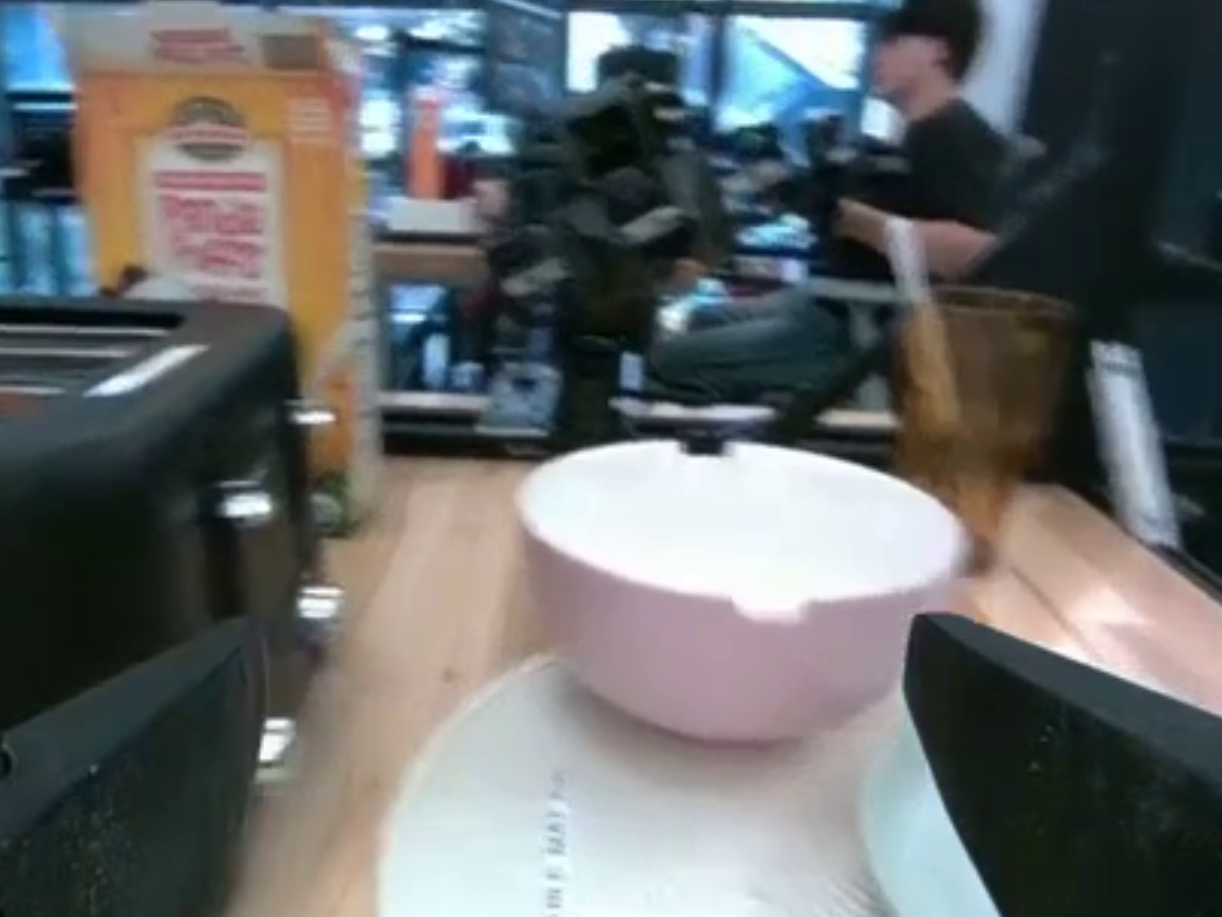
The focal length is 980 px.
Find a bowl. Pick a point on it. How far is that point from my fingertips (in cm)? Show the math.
Where the fingertips would meet: pixel (589, 664), depth ≈ 11.0 cm
Bowl: pixel (742, 561), depth ≈ 47.7 cm
Ahead = object depth − fingertip depth = 47.7 − 11.0 = 36.7 cm
Right of the fingertips ≈ 10.8 cm
Down from the fingertips ≈ 1.4 cm
Total distance = √(ahead² + right² + down²) = √(36.7² + 10.8² + 1.4²) = 38.3 cm
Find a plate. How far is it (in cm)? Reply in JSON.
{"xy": [627, 885], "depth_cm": 33.1}
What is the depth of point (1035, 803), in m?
0.085
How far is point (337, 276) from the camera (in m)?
0.570
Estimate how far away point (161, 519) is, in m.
0.265
